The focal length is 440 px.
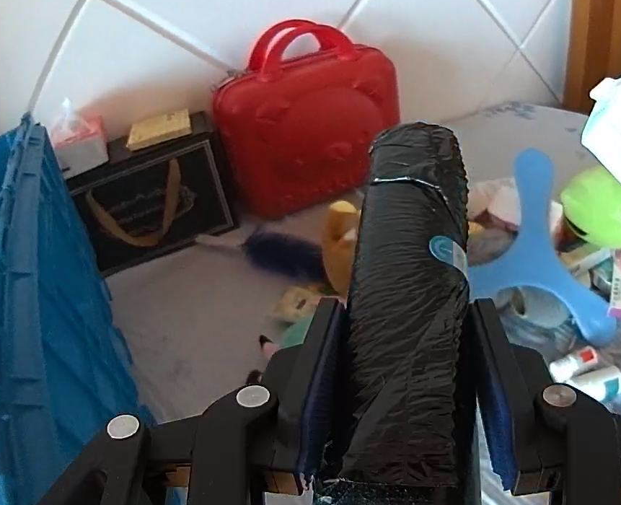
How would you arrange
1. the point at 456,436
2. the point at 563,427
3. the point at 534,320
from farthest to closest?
the point at 534,320 > the point at 456,436 > the point at 563,427

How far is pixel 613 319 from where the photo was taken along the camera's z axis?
0.435m

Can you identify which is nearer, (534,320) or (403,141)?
(403,141)

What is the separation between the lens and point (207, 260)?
0.698 meters

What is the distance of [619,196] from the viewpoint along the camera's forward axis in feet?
1.354

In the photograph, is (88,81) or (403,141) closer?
(403,141)

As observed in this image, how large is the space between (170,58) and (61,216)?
1.215 feet

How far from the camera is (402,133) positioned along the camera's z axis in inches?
6.29

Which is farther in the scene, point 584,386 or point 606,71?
point 606,71

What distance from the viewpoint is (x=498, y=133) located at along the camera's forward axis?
0.870m

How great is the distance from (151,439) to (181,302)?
1.891 ft

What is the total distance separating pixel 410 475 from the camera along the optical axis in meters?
0.083

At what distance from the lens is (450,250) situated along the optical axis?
12.1 centimetres

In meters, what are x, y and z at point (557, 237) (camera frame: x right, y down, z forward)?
(0.299, -0.012, 0.483)

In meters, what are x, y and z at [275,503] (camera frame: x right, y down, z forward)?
(-0.047, 0.249, 0.394)

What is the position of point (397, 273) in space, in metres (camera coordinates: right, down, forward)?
(0.023, 0.006, 0.117)

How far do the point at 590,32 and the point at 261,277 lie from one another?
0.949 m

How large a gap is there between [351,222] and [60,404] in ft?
1.145

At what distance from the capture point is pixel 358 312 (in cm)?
11.5

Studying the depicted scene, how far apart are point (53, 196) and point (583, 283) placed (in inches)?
24.60

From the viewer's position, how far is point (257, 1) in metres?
0.661

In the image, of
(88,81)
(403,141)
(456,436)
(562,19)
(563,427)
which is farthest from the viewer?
(562,19)

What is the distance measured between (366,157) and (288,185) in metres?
0.136
